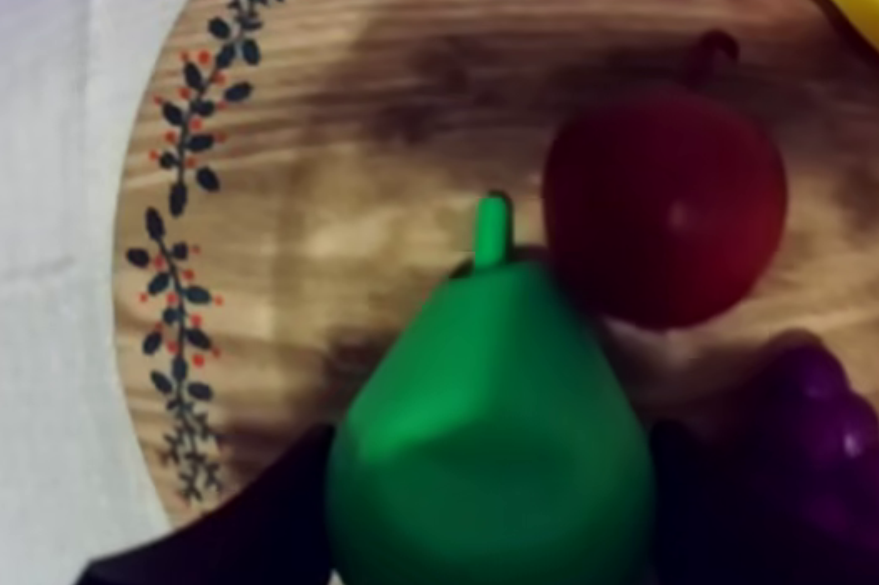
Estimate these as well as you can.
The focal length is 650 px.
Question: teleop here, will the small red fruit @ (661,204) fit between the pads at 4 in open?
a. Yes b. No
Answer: a.

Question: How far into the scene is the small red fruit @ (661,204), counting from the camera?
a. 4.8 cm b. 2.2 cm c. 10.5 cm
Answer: c.

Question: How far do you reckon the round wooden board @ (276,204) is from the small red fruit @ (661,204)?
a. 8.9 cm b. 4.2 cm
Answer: a.

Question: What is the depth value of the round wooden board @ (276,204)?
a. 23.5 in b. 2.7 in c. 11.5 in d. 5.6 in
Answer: d.

